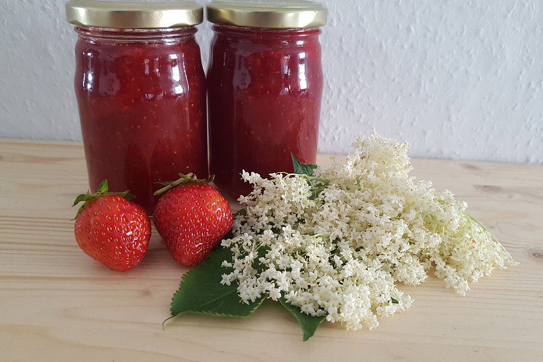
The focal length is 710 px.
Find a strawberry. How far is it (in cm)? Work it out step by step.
Position in the image: (191, 219)
Opposite edges: (186, 175), (195, 264)
Span in the image = √((195 − 186)² + (264 − 175)²) = 89 px
Actual span ≈ 4.1 cm
Depth = focal length × actual span ÷ span in the image = 710 × 4.1 ÷ 89 = 32.7 cm
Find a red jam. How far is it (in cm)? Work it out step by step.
Position in the image: (141, 108)
Opposite edges: (133, 30), (151, 213)
Span in the image = √((151 − 133)² + (213 − 30)²) = 184 px
Actual span ≈ 8.9 cm
Depth = focal length × actual span ÷ span in the image = 710 × 8.9 ÷ 184 = 34.3 cm
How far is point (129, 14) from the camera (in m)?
0.32
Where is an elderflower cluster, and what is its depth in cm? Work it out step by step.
Position in the image: (354, 236)
Opposite edges: (223, 243), (490, 234)
Span in the image = √((490 − 223)² + (243 − 234)²) = 267 px
Actual span ≈ 12.2 cm
Depth = focal length × actual span ÷ span in the image = 710 × 12.2 ÷ 267 = 32.4 cm
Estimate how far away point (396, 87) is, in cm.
44.5
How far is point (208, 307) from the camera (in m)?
0.30
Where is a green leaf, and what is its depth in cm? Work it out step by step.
Position in the image: (210, 291)
Opposite edges: (180, 286), (263, 298)
Span in the image = √((263 − 180)² + (298 − 286)²) = 84 px
Actual span ≈ 3.6 cm
Depth = focal length × actual span ÷ span in the image = 710 × 3.6 ÷ 84 = 30.4 cm
